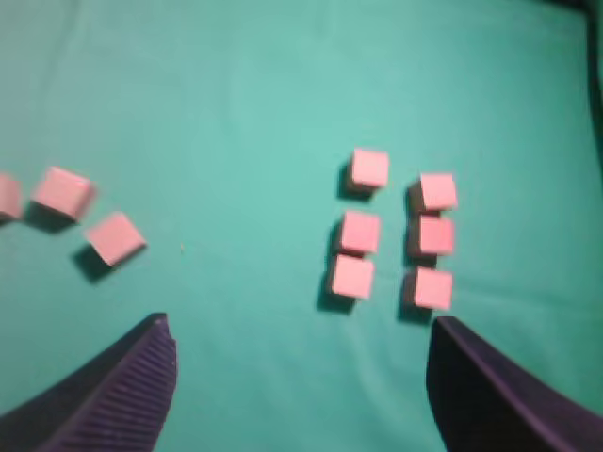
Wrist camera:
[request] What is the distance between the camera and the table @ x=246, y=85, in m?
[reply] around 0.411 m
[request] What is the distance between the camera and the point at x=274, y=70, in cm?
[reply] around 42.0 cm
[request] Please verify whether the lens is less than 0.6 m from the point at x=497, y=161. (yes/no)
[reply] yes
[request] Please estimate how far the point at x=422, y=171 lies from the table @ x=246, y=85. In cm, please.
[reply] around 17.7 cm
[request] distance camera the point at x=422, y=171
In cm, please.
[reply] around 42.2 cm
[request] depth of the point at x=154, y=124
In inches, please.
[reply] around 15.2 in
